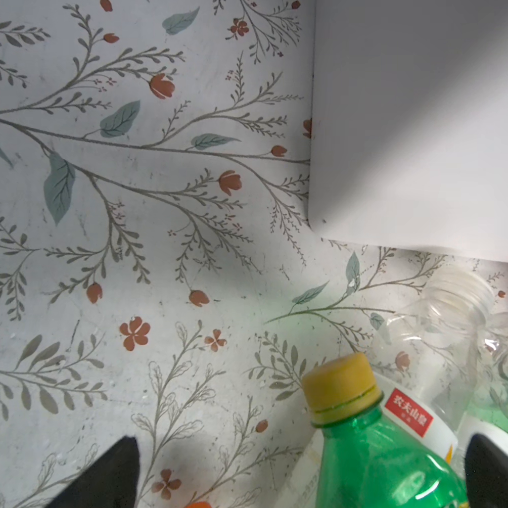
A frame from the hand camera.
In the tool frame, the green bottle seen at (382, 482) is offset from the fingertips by 1.3 inches right, 1.5 inches down and 0.7 inches forward.
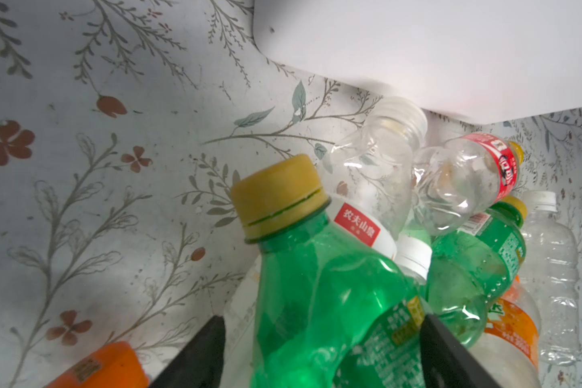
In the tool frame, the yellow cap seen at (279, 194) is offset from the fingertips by 0.5 inches left, 1.8 inches up and 0.5 inches forward.
